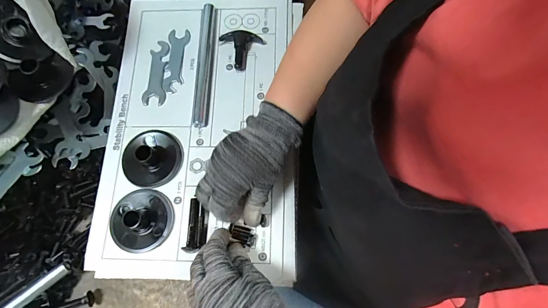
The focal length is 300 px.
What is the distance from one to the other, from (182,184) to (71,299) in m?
0.204

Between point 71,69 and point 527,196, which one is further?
point 71,69

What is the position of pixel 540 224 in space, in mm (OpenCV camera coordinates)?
(123, 33, 141)

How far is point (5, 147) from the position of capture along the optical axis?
330 mm

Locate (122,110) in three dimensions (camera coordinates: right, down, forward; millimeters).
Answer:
(-199, -57, 400)

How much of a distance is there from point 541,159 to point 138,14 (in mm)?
481

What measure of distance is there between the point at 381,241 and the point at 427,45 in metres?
0.137

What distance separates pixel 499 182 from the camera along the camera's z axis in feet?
0.497

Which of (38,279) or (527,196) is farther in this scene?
(38,279)

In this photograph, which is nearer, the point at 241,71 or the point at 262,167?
the point at 262,167

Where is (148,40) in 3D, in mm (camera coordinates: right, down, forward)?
(-174, -158, 421)

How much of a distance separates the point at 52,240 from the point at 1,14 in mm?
273

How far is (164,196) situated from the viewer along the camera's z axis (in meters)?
0.363

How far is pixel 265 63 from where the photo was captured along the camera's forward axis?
408 millimetres

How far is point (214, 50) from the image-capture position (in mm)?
419

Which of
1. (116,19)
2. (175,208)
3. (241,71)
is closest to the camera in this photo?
(175,208)

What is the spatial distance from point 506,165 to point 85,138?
0.446 m

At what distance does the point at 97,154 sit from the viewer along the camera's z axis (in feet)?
1.341

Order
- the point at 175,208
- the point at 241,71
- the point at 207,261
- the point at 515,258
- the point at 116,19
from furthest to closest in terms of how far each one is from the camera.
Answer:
the point at 116,19, the point at 241,71, the point at 175,208, the point at 207,261, the point at 515,258

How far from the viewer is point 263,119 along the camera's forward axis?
0.306 metres

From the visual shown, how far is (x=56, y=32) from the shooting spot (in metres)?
0.342

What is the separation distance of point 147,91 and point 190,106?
2.51 inches

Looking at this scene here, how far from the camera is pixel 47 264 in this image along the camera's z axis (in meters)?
0.368
